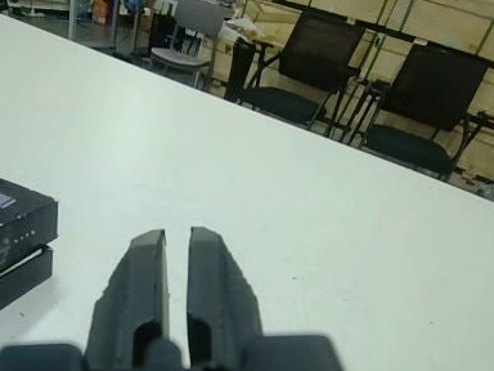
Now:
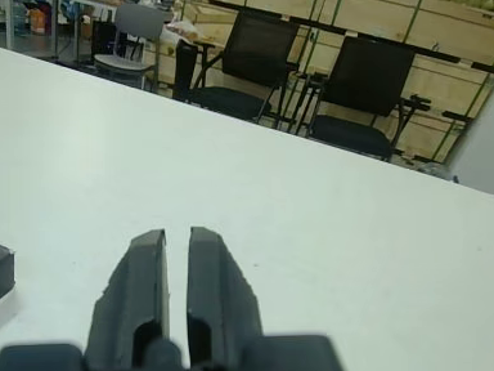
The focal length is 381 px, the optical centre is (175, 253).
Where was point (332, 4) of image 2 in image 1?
[402, 9]
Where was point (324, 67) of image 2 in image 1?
[387, 75]
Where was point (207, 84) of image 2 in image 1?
[262, 84]
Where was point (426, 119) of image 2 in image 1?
[493, 137]
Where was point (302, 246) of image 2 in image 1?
[343, 264]
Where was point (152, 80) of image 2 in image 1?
[206, 76]
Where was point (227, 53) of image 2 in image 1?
[285, 53]
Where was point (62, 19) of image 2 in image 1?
[123, 11]
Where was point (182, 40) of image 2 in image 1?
[240, 38]
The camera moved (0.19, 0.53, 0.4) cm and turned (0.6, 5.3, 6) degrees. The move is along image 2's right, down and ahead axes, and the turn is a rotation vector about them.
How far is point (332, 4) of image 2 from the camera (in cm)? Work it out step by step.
In image 1: (402, 9)
Lens distortion: small
Corrected for the turn = (402, 9) rotated by (-0.6, -5.3, -6) degrees = (331, 6)
Disparity in y = 6 - 4 = 2 px, too small to triangulate
Depth ≈ 227.8 cm
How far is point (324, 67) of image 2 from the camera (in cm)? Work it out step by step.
In image 1: (387, 75)
Lens distortion: small
Corrected for the turn = (387, 75) rotated by (-0.6, -5.3, -6) degrees = (324, 69)
Disparity in y = 69 - 67 = 2 px, too small to triangulate
Depth ≈ 240.3 cm
